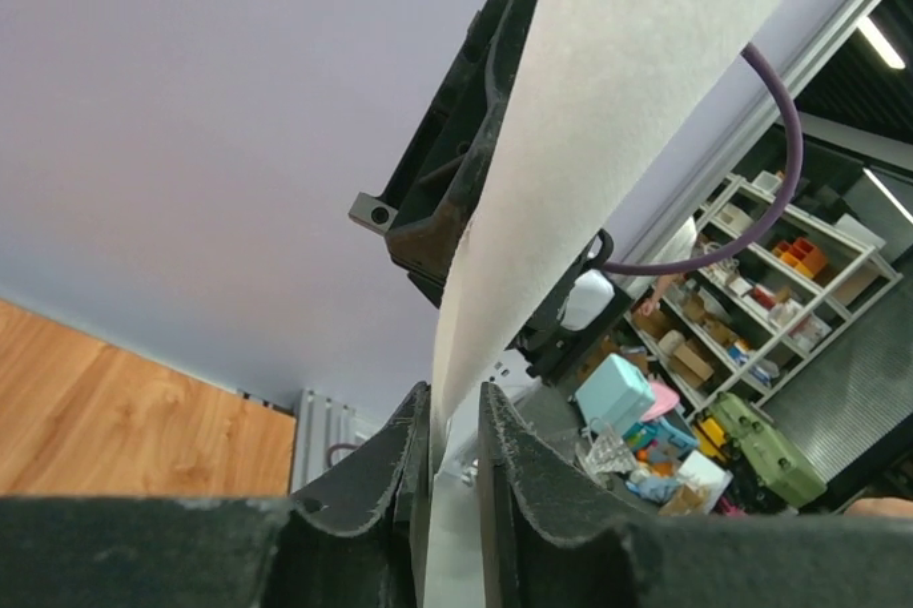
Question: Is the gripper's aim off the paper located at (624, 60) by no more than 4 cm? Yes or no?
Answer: no

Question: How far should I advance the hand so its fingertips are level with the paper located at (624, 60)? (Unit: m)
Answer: I'd say 0.021 m.

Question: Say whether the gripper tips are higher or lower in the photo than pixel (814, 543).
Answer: In the photo, the gripper tips appear higher than pixel (814, 543).

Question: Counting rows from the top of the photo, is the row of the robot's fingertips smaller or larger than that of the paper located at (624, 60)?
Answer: The row number is larger for the robot's fingertips.

